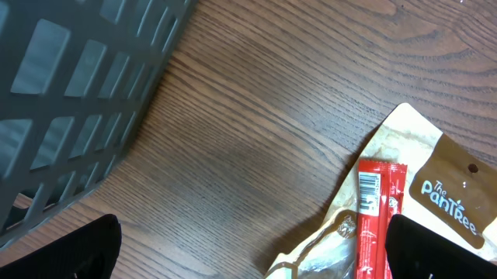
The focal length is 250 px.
Operator: Moving the red stick pack at (382,175) which way, left or right, would make it more off-centre in the picture?
Robot: right
Operator: Which side of the photo is the snack bag at (449,200) on, right or left?
Robot: right
